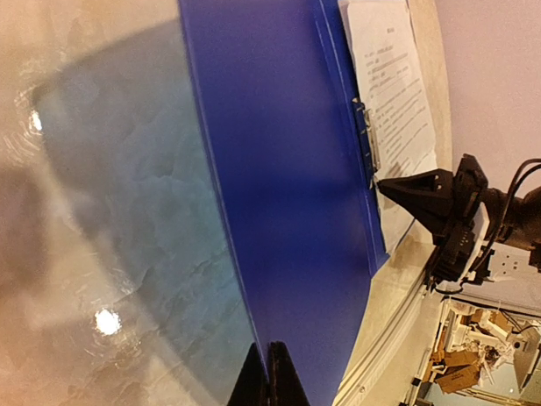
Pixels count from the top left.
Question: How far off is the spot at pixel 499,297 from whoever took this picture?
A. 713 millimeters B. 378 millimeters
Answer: A. 713 millimeters

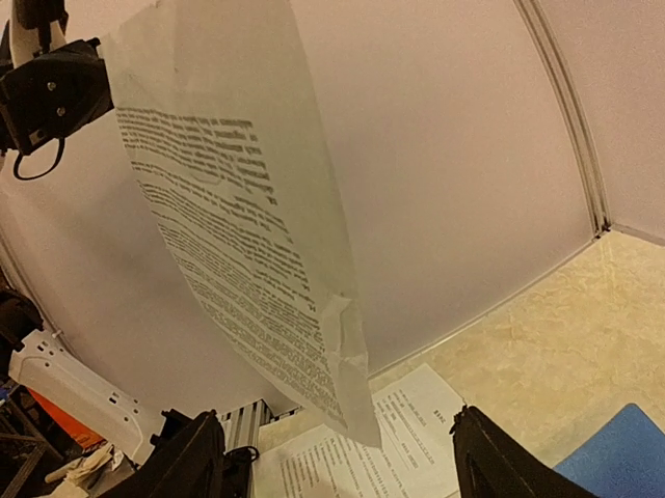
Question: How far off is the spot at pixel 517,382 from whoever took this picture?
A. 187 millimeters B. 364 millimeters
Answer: B. 364 millimeters

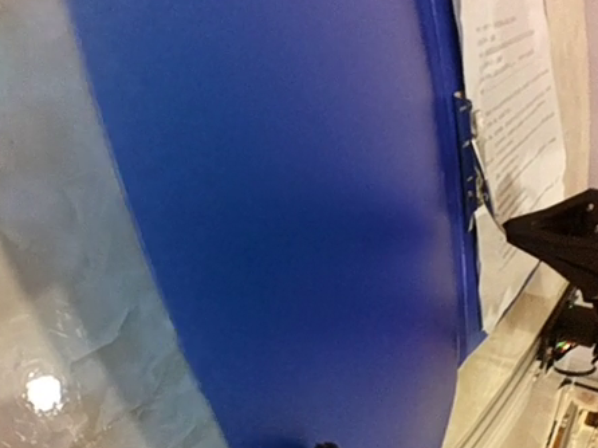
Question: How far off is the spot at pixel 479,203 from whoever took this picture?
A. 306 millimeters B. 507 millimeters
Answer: A. 306 millimeters

